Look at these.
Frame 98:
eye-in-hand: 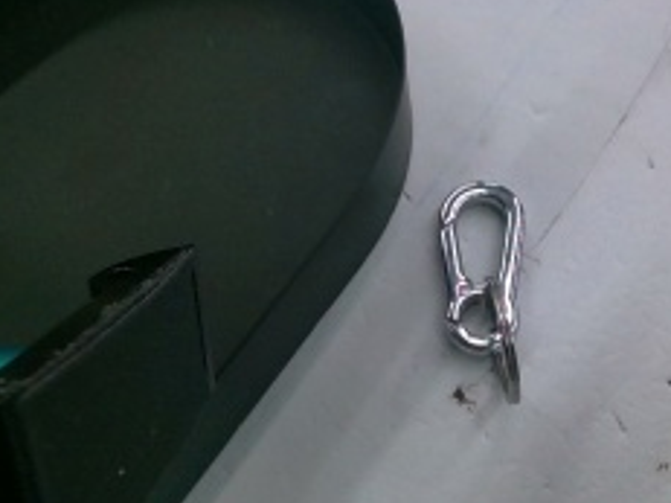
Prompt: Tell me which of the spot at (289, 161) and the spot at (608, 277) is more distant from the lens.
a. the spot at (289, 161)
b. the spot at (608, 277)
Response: a

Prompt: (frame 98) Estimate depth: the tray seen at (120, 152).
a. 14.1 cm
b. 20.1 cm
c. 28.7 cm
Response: b

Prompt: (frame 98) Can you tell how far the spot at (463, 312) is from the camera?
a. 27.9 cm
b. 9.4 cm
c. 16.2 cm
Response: c

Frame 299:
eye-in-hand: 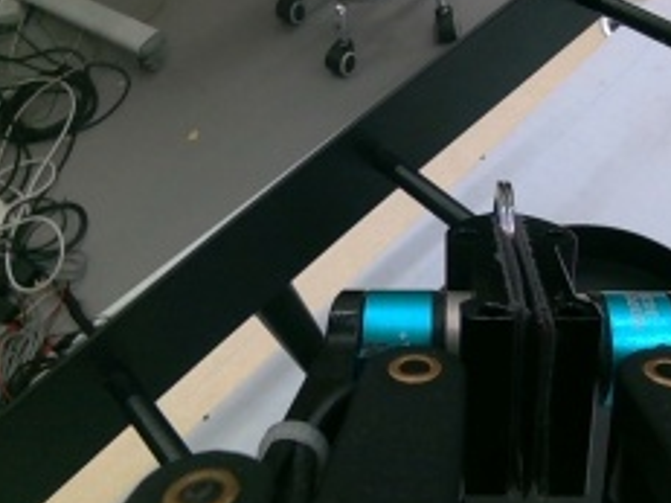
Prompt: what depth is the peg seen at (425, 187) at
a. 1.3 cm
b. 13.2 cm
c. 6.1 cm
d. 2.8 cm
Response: b

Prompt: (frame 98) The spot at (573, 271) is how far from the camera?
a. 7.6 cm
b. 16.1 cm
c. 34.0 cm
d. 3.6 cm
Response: b

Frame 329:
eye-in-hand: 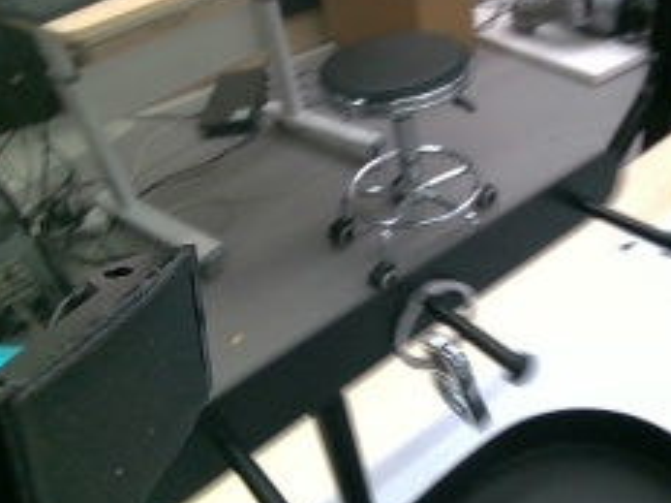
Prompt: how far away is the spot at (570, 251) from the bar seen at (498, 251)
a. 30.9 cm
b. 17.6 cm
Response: a

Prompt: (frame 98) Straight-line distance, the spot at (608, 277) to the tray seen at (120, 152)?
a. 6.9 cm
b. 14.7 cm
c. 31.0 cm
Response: b

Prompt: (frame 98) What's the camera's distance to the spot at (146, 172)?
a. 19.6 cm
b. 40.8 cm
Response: a

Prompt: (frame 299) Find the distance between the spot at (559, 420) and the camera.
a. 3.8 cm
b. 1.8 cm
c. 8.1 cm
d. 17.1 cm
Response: c

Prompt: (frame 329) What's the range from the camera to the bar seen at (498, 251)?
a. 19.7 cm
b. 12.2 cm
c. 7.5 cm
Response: a

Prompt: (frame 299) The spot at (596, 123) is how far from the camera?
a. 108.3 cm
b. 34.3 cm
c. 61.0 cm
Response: b

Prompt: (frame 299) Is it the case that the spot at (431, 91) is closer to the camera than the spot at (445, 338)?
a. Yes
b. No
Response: b

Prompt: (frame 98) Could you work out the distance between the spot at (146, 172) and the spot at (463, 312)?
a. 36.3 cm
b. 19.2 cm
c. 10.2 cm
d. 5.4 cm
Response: c

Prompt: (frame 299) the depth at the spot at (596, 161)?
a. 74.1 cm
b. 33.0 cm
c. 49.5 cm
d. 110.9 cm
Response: b

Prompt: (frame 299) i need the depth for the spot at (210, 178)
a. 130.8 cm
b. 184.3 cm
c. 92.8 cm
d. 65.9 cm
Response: a

